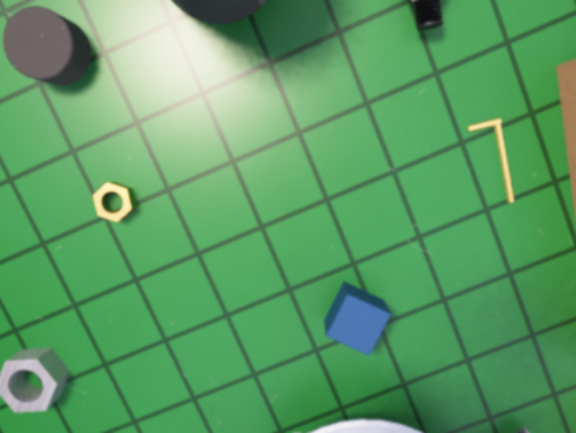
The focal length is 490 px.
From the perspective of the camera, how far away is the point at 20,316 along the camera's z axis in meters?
0.30

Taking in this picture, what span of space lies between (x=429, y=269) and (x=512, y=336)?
0.07 meters

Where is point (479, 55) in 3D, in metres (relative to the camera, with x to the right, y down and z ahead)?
(0.104, -0.088, 0.269)

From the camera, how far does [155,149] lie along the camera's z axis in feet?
0.93

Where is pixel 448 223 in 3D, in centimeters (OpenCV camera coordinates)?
(9.3, 0.4, 28.1)

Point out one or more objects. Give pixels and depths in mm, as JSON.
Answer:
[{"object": "block", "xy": [356, 318], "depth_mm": 263}, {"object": "hex key", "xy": [500, 151], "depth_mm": 272}, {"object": "nut", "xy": [104, 205], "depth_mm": 282}]

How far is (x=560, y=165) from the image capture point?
0.27 meters

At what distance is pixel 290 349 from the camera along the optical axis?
0.967 feet

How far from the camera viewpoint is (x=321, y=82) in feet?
0.90

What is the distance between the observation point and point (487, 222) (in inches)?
11.03

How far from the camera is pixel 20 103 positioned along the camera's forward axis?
28.2 cm

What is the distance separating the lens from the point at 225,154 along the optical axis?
281 millimetres
